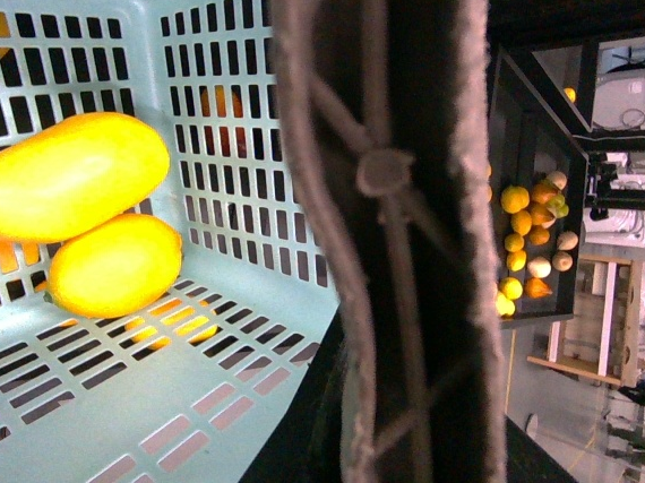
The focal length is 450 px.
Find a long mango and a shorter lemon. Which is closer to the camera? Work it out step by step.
Long mango: pixel (63, 171), depth ≈ 23.8 cm
Shorter lemon: pixel (114, 267), depth ≈ 27.8 cm
Compare the depths: 23.8 < 27.8
Closer to the camera: long mango
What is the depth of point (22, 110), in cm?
26.3
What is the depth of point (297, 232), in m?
0.292
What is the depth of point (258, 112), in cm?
28.2
